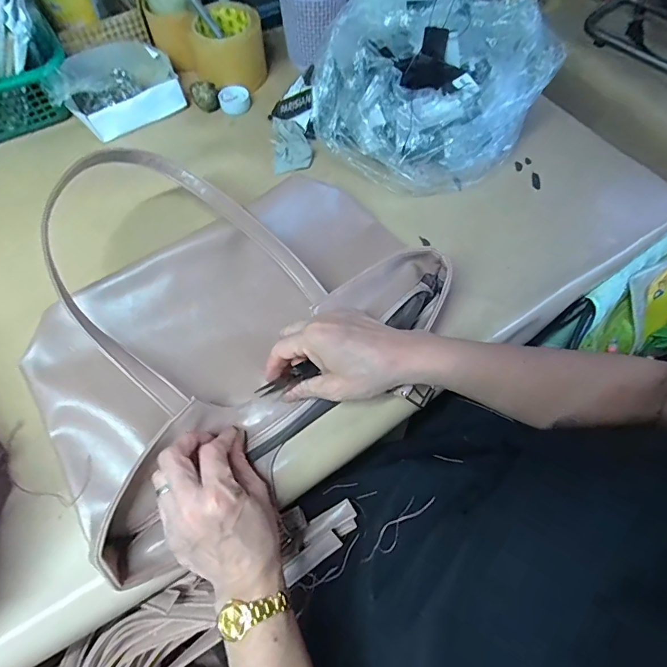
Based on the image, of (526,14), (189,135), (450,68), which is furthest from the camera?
(189,135)

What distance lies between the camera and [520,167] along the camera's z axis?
1.830 feet

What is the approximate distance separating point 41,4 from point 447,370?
27.45 inches

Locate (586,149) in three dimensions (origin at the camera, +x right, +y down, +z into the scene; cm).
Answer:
(34.5, -25.1, 59.4)

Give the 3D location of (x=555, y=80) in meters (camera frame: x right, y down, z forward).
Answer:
(0.355, -0.405, 0.697)

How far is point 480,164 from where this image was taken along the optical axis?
1.744 ft

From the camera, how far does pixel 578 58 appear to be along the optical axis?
2.300 ft

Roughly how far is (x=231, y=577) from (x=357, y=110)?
49.4 cm

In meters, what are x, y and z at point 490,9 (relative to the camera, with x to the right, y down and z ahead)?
(0.177, -0.366, 0.492)

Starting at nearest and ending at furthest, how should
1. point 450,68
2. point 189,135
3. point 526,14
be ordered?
point 526,14 < point 450,68 < point 189,135

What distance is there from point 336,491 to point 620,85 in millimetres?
732

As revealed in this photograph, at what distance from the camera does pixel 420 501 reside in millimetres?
390

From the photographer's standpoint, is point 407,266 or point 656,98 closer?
point 407,266

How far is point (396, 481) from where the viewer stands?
43.5 centimetres

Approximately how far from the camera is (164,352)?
41.6 centimetres

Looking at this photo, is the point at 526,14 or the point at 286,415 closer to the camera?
the point at 286,415

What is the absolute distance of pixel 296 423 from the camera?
389 millimetres

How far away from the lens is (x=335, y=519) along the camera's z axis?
435mm

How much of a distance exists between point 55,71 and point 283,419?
505mm

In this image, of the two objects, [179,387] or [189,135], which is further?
[189,135]

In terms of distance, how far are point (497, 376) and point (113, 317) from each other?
13.72 inches

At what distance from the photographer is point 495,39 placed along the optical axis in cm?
51.3

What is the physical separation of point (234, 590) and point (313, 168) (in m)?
0.472
